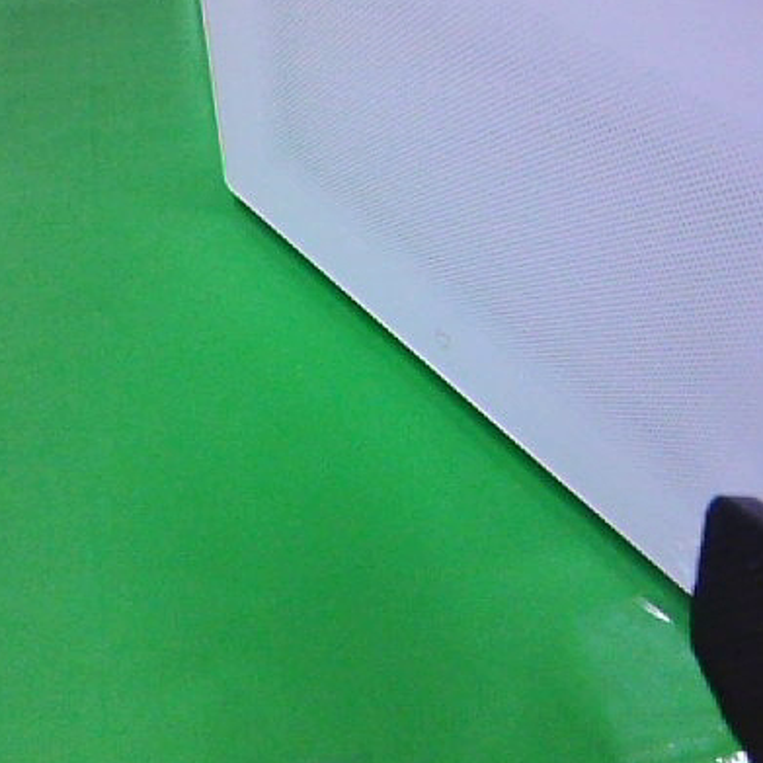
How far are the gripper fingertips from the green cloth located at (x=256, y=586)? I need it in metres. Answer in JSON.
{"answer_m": 0.284}
